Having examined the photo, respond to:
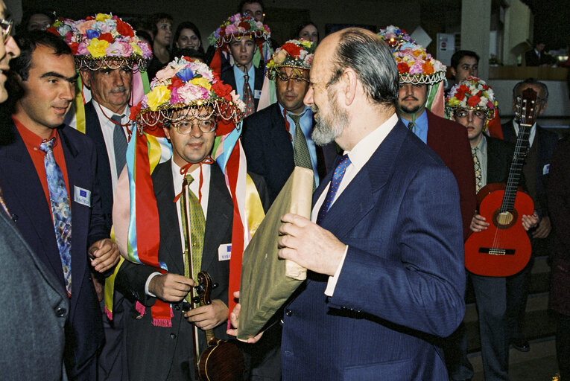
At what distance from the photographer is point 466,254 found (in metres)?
3.45

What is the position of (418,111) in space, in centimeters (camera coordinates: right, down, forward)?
(95, -56, 336)

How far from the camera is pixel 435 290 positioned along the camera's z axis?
134 centimetres

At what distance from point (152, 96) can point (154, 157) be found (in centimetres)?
34

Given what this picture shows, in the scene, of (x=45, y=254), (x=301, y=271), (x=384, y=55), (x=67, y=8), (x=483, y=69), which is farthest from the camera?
(x=67, y=8)

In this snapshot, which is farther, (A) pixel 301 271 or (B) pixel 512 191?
(B) pixel 512 191

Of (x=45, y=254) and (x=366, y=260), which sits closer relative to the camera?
(x=366, y=260)

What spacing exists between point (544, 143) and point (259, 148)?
108 inches

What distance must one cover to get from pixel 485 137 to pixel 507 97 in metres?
5.10

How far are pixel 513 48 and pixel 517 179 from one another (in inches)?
486

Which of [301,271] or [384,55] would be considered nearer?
[301,271]

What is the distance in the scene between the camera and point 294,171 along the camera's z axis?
144 cm

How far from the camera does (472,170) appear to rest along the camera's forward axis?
3.21 metres

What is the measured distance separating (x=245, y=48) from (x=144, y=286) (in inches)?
125

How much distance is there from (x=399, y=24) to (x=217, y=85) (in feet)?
39.9

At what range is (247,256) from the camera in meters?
1.96

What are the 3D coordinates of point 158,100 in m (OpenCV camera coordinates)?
(-0.66, -0.47, 2.47)

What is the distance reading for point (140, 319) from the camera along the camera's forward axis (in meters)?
2.45

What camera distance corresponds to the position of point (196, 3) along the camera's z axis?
1130 cm

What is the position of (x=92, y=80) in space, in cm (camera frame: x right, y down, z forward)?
(-141, -80, 346)

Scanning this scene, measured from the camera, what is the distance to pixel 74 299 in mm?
2369

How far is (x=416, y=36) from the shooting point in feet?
21.0

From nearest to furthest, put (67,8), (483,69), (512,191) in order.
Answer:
(512,191) < (483,69) < (67,8)
